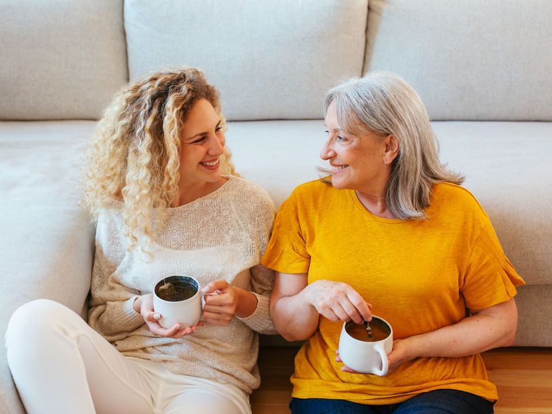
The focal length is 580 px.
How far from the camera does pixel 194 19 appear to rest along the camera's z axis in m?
2.22

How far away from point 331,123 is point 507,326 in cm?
60

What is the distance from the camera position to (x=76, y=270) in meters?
1.43

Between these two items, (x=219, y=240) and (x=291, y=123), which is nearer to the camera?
(x=219, y=240)

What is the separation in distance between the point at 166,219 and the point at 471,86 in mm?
1375

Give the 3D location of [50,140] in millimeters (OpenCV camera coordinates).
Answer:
(-818, -240, 2099)

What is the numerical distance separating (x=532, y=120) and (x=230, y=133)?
3.88 feet

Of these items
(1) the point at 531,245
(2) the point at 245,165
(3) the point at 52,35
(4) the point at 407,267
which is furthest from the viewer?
(3) the point at 52,35

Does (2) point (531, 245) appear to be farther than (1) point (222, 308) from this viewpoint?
Yes

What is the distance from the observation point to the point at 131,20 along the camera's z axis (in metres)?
2.26

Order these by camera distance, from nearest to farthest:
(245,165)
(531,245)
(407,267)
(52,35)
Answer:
(407,267)
(531,245)
(245,165)
(52,35)

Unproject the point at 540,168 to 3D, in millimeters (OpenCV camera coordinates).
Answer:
(819, -120, 1810)

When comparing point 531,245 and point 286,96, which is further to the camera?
point 286,96

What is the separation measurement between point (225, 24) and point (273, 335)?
3.87 ft

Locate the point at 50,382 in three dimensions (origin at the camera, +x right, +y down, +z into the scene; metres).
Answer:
(-0.43, 0.34, 1.11)

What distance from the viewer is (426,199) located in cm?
131

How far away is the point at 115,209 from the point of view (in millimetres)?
1469

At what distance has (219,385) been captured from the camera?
1.40 meters

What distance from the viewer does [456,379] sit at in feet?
4.37

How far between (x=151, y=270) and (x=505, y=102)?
1550 mm

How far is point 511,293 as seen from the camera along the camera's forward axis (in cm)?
131

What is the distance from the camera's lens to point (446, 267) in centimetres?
129

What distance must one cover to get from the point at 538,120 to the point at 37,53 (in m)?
1.96
